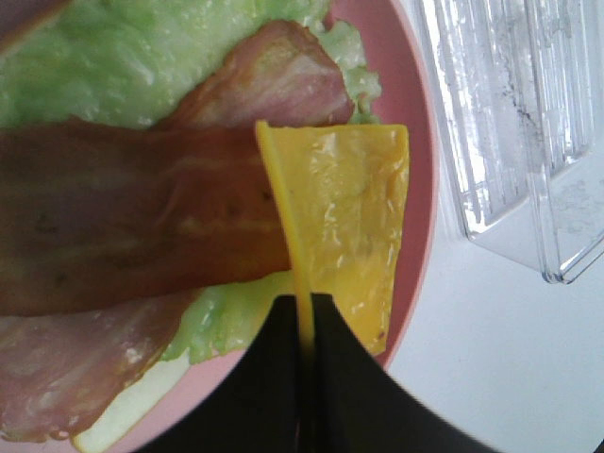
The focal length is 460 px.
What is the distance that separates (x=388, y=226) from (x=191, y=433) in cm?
9.7

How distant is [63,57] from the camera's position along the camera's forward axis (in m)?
0.107

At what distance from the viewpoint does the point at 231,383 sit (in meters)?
0.078

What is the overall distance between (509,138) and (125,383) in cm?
16.5

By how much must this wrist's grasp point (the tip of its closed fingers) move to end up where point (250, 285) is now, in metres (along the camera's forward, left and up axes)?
(0.017, 0.015, 0.008)

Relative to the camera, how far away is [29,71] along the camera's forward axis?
0.105 metres

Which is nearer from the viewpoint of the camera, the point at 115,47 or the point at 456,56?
the point at 115,47

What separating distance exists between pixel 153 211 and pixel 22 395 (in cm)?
5.5

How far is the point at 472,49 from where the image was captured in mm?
217

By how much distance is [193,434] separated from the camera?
0.206 feet

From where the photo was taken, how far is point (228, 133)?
12.7 cm

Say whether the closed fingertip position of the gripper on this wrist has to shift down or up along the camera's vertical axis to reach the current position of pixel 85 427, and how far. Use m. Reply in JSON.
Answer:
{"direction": "down", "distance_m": 0.027}

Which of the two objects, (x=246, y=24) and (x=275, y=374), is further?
(x=246, y=24)

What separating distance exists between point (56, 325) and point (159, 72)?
0.218ft

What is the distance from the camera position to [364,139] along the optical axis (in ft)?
0.459

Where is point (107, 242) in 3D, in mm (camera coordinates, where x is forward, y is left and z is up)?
(111, 46, -9)

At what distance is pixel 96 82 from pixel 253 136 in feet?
0.135

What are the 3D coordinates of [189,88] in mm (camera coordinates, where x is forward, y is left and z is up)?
(123, 29, 31)

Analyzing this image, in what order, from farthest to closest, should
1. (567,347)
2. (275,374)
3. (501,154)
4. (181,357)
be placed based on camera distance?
(567,347), (501,154), (181,357), (275,374)

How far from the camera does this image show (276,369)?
8.2 cm

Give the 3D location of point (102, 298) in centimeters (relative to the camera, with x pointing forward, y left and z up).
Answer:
(11.4, 4.8, -2.3)

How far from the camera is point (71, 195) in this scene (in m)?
0.106

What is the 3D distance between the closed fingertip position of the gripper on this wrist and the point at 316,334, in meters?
0.026

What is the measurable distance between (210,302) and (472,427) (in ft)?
0.701

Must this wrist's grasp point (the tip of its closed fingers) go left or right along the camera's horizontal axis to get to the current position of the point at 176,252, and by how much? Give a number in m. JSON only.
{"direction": "left", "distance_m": 0.032}

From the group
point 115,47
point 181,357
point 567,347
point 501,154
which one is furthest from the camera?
point 567,347

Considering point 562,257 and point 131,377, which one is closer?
point 131,377
